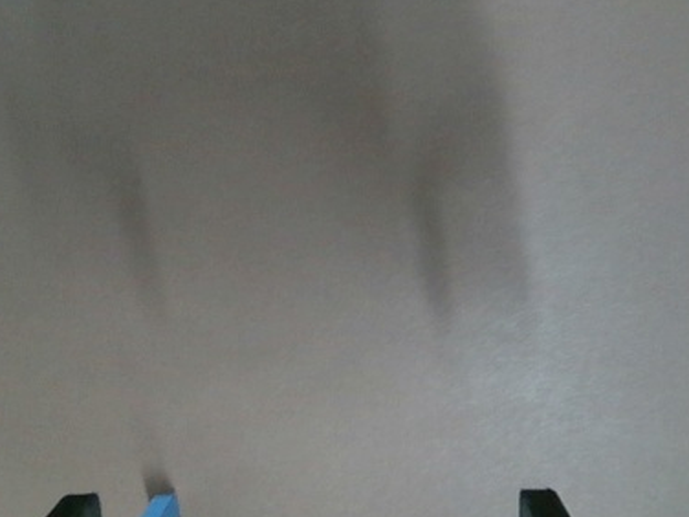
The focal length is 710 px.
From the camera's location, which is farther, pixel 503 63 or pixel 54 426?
pixel 54 426

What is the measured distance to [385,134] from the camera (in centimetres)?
22.7

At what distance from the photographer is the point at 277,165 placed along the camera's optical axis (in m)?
0.23

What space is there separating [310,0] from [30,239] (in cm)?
12.4

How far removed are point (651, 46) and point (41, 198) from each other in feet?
0.67

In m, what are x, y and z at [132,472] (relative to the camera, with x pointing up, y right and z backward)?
(-0.077, -0.076, -0.259)

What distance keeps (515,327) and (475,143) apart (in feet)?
0.20

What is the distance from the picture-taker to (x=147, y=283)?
244 millimetres

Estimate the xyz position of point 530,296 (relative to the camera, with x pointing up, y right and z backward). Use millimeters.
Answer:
(-12, 61, -233)

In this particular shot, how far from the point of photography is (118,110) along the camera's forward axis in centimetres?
23.3

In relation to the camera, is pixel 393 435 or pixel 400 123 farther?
pixel 393 435

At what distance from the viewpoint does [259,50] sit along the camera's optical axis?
0.23 m

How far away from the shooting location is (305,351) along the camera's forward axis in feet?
0.80

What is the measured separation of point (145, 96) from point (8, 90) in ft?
0.15

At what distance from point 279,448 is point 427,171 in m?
0.11

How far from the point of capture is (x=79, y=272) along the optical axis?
0.803 ft

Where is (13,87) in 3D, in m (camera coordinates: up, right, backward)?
(0.057, -0.109, -0.234)

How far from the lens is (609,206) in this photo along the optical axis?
0.739 ft

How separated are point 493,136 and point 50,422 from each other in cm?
18.5

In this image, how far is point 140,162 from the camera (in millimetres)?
235
